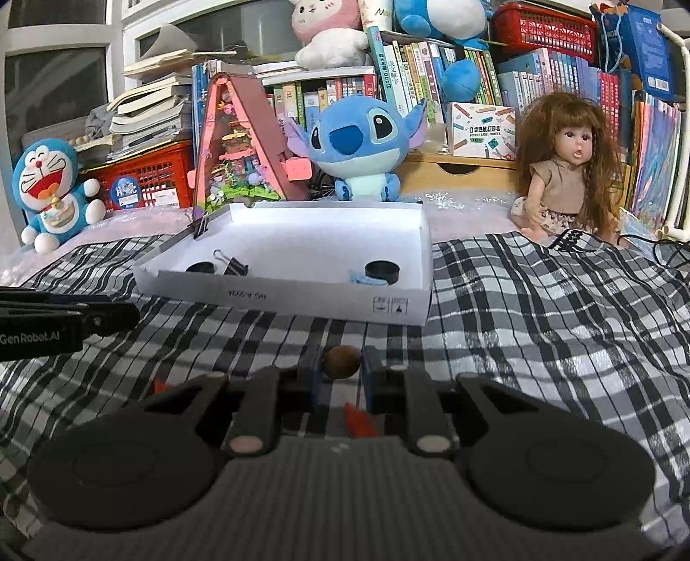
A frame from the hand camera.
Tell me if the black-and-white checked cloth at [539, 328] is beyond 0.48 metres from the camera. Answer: no
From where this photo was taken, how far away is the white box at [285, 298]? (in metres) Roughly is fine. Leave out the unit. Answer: 0.26
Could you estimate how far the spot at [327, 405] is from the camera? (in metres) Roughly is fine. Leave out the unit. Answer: 0.19
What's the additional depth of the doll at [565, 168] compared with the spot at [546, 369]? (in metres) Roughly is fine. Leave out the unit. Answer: 0.19
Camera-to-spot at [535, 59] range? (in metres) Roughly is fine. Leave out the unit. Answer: 0.40
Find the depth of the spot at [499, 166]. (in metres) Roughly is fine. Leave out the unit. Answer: 0.49
